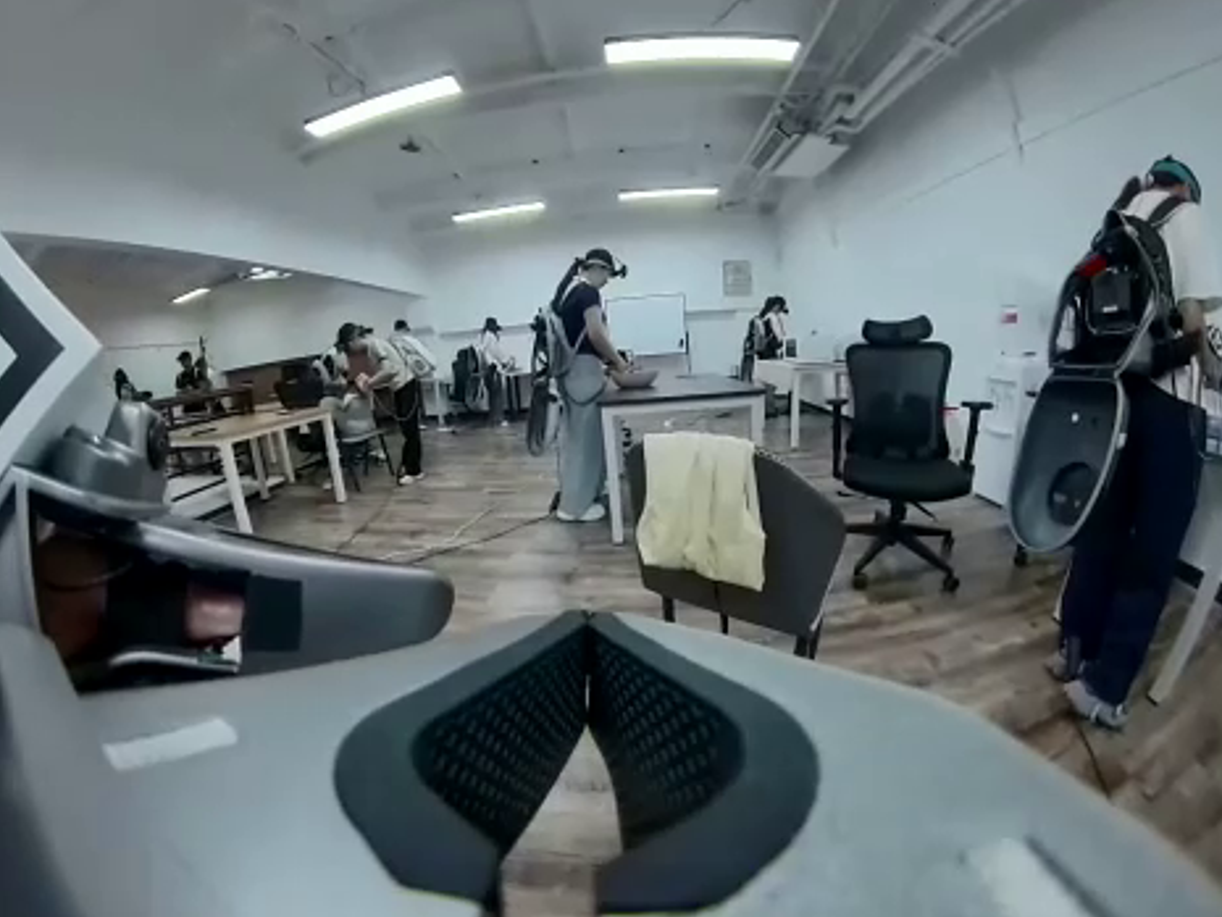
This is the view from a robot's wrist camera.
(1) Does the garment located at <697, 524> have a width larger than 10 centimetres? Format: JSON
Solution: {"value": true}
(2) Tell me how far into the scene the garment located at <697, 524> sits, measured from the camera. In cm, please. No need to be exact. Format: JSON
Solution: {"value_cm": 60}
